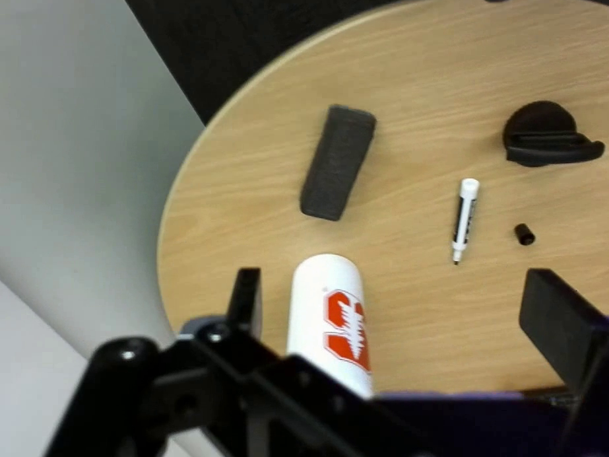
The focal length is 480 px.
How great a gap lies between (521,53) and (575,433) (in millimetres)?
488

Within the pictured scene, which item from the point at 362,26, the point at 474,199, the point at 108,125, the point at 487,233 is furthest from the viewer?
the point at 108,125

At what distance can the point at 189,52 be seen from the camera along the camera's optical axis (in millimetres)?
1220

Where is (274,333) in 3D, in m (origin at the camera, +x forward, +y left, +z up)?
(0.698, 0.043, -0.152)

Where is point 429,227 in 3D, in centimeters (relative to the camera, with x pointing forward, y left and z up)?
(59.3, -15.3, 0.1)

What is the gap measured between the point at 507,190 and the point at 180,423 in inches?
20.82

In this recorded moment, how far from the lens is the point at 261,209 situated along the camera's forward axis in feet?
1.92

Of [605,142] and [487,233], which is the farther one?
[487,233]

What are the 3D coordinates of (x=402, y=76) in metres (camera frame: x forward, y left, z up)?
(0.497, -0.100, 0.156)

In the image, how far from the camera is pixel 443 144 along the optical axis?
1.757 ft

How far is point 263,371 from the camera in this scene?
9.4 centimetres

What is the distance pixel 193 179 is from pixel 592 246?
49.4 centimetres

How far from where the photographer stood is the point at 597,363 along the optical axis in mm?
97

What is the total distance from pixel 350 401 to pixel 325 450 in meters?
0.01

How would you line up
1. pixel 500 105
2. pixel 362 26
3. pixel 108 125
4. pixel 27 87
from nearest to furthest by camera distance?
pixel 362 26 < pixel 500 105 < pixel 27 87 < pixel 108 125

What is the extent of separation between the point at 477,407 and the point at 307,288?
49.0 cm

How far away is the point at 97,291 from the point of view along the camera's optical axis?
0.65 m

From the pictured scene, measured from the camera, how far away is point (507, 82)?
0.50 meters

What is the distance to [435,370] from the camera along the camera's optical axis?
736 mm

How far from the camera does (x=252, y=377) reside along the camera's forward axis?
0.303ft

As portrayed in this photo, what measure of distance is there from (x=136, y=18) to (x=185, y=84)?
8.72 inches

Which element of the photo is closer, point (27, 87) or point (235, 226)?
point (235, 226)
